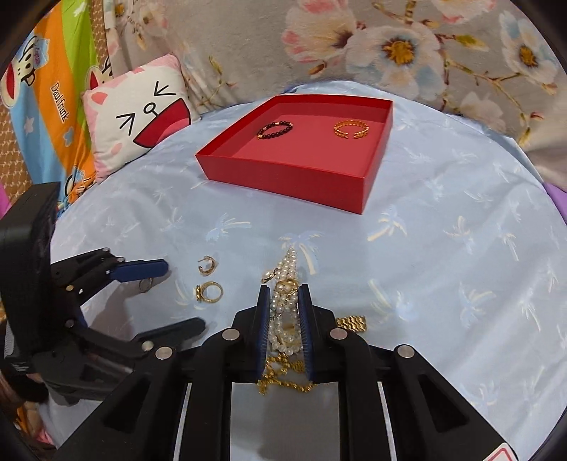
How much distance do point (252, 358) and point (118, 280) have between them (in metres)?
0.163

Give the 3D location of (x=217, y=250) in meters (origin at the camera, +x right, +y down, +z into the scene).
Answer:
(-0.069, 0.012, 0.218)

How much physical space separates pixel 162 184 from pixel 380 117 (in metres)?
0.412

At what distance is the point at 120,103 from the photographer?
1.314ft

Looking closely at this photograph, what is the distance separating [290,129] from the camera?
371 mm

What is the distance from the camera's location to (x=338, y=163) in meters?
0.282

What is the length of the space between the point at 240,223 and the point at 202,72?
1.912ft

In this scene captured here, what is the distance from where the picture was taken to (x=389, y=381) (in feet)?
0.199

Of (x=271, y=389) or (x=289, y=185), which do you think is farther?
(x=289, y=185)

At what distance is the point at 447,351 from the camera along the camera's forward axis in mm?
114

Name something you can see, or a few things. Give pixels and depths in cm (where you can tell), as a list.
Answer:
- pearl strand [288, 277]
- red tray [284, 174]: 23.1 cm

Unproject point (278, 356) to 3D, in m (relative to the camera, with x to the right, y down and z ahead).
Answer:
(-0.005, 0.083, 0.138)

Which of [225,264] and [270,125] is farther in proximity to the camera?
[270,125]

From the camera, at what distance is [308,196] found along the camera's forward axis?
24.1cm

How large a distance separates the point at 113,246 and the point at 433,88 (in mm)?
661

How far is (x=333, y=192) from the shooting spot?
217mm

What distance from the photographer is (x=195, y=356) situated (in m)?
0.065

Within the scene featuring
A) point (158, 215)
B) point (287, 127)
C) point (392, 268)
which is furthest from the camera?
point (287, 127)
